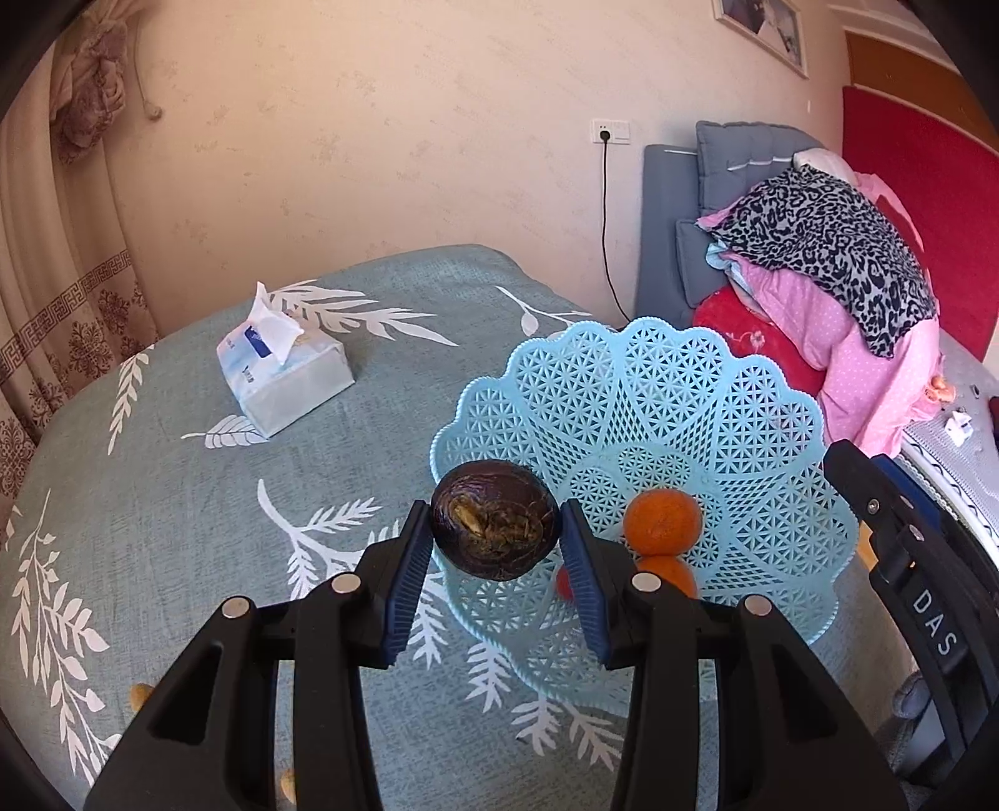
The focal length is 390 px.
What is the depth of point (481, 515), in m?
0.106
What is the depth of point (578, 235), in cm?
123.3
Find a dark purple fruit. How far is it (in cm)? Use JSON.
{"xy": [496, 529], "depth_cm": 10.5}
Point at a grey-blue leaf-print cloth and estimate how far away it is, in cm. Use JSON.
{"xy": [187, 498], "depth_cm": 21.7}
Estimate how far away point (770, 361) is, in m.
0.183
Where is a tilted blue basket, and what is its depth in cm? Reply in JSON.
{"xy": [737, 399], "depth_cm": 20.3}
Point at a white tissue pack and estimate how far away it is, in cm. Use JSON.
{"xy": [282, 387], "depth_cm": 25.5}
